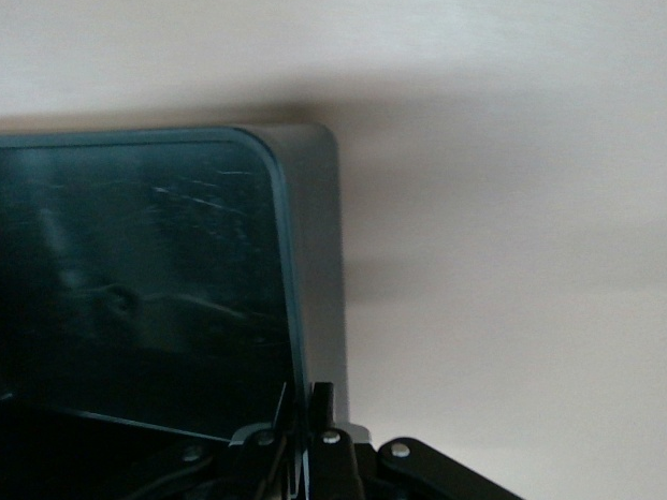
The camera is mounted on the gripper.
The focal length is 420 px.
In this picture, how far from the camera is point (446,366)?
11.4 in
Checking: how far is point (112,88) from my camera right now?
9.3 in
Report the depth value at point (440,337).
11.0 in
